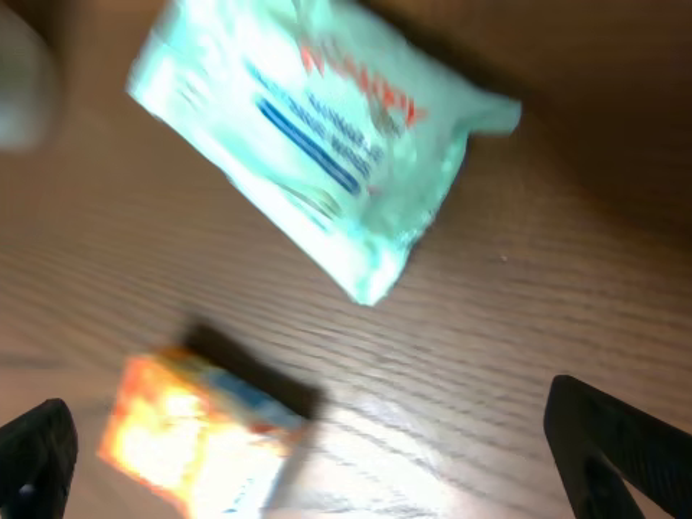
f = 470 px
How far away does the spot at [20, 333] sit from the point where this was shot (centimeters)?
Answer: 22.1 cm
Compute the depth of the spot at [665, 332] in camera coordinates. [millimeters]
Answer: 148 mm
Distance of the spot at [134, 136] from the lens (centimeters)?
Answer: 19.0 cm
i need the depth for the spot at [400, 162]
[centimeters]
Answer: 13.1 cm
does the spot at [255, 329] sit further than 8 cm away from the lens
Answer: yes
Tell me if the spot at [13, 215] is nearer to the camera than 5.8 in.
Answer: no
